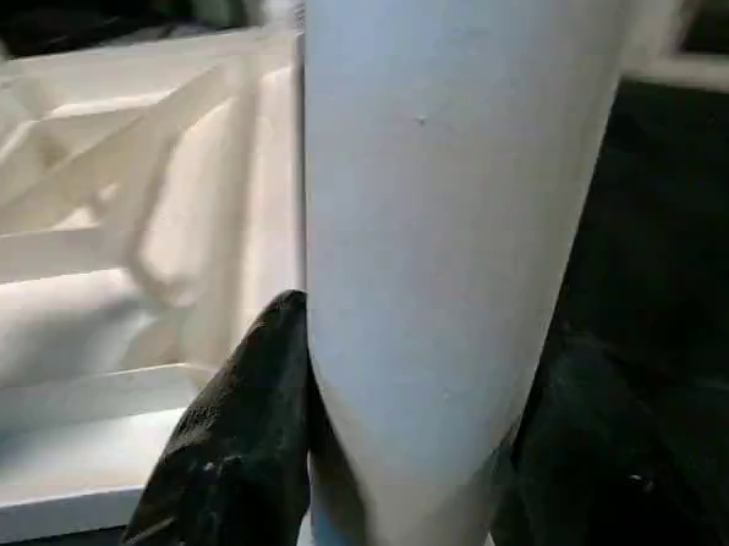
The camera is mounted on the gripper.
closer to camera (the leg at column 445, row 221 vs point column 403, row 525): the leg at column 445, row 221
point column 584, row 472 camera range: 5.7 centimetres
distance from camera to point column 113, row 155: 40.5 centimetres
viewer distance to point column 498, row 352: 6.0 centimetres
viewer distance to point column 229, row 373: 6.2 centimetres
